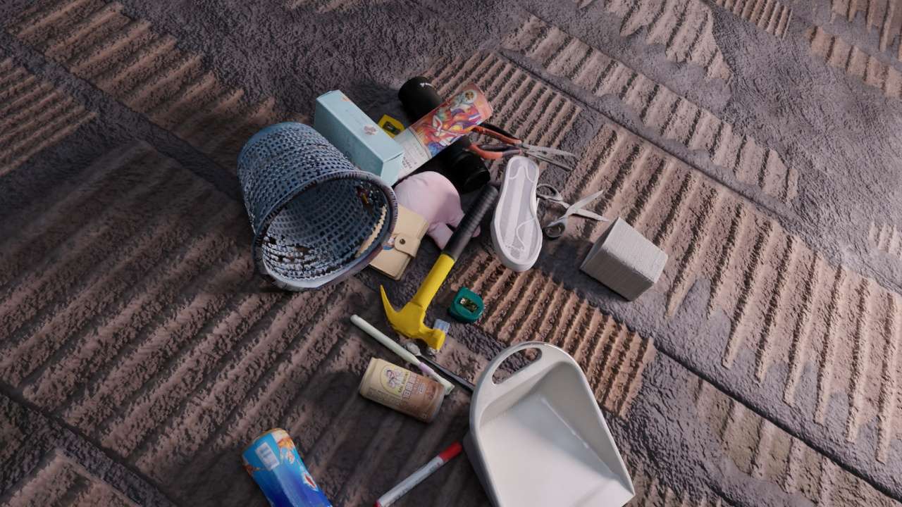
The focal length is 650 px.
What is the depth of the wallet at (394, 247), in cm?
106.2
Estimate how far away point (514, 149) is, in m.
1.17
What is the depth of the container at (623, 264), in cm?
114.5
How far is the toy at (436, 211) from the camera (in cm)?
111.7
